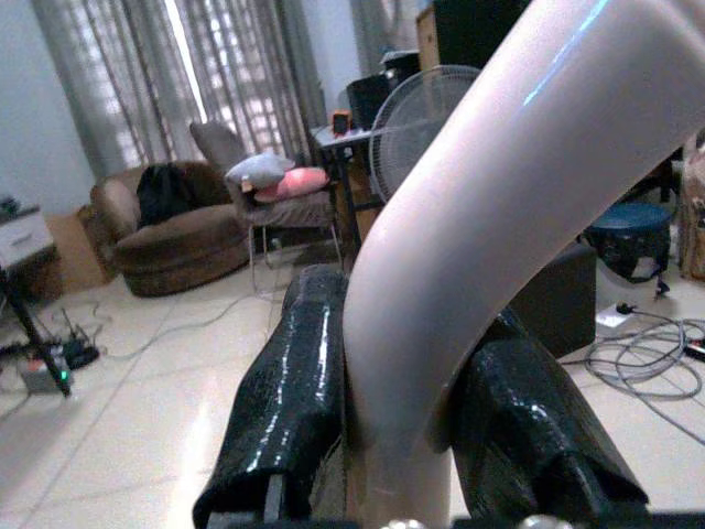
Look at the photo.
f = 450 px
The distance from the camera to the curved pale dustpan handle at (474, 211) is 58 millimetres.
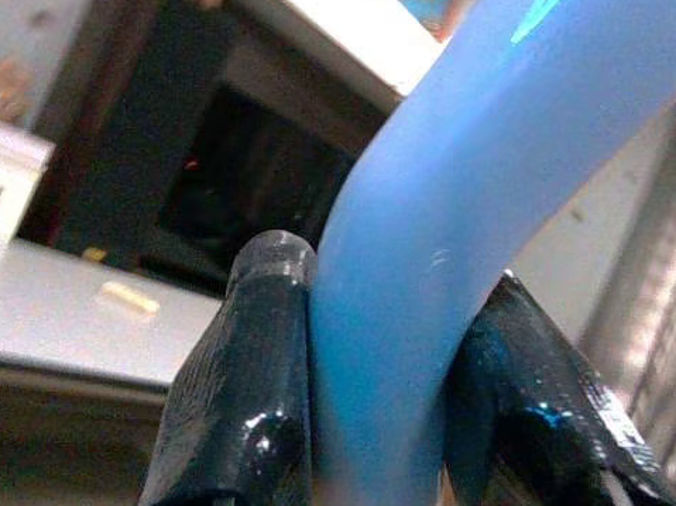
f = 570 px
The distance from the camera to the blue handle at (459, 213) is 62 millimetres.
